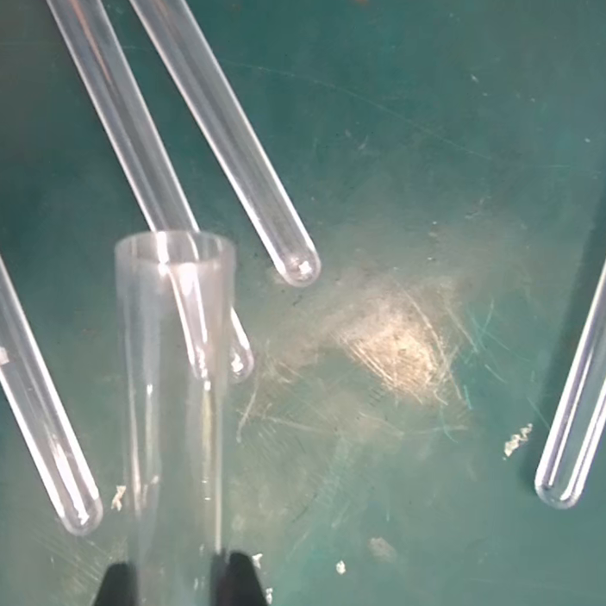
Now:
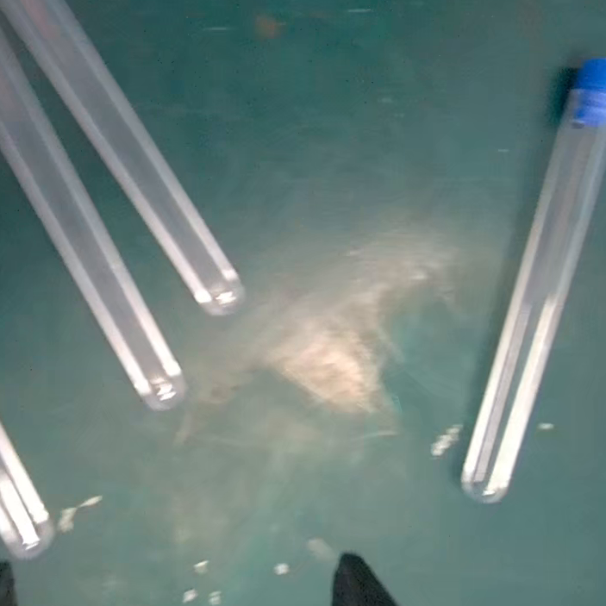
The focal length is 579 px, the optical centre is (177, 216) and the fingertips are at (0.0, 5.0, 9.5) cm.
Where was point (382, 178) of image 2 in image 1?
[465, 158]
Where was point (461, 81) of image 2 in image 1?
[549, 65]
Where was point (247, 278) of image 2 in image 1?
[324, 251]
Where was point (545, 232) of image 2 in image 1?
out of view
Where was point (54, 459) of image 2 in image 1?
[107, 430]
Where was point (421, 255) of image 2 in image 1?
[502, 242]
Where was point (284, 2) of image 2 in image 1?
out of view
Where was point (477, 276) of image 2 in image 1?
[558, 268]
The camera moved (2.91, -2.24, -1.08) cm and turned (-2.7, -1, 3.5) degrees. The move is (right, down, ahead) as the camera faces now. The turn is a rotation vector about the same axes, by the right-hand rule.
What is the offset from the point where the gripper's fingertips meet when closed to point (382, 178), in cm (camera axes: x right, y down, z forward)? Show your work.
In image 1: (465, 158)
Lens distortion: small
With the camera's turn undone = (465, 158) rotated by (2.7, 1, -3.5) degrees = (475, 112)
Shift in x = 475 - 382 = 93 px
Pixels from centre = 475 - 177 = 298 px
Depth = (focal length × move right - pixels from centre × move ahead) / shift = (579 × 2.91 - 298 × (-1.08)) / 93 = (1684.89 - (-321.84)) / 93 = 2006.73 / 93 = 21.6 cm
Right of the camera = (x - centre x) × depth / focal length = (382 - 177) × 21.6 / 579 = 7.6 cm
Down from the camera = (y - centre y) × depth / focal length = (178 - 216) × 21.6 / 579 = -1.4 cm
Offset = (right, down, depth) - fingertips = (7.6, -1.4, 21.6) - (0.0, 5.0, 9.5) = (7.6, -6.4, 12.1) cm
Is that point where the fingertips would close? no
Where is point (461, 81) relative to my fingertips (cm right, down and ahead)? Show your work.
In image 1: (549, 65)
Lens distortion: small
With the camera's turn undone = (549, 65) rotated by (2.7, 1, -3.5) degrees = (558, 10)
Shift in x = 558 - 461 = 97 px
Pixels from centre = 558 - 177 = 381 px
Depth = (focal length × move right - pixels from centre × move ahead) / shift = (579 × 2.91 - 381 × (-1.08)) / 97 = (1684.89 - (-411.48)) / 97 = 2096.37 / 97 = 21.6 cm
Right of the camera ≈ 10.6 cm
Down from the camera ≈ -4.7 cm
Offset = (right, down, depth) - fingertips = (10.6, -4.7, 21.6) - (0.0, 5.0, 9.5) = (10.6, -9.7, 12.1) cm
Is that point where the fingertips would close? no
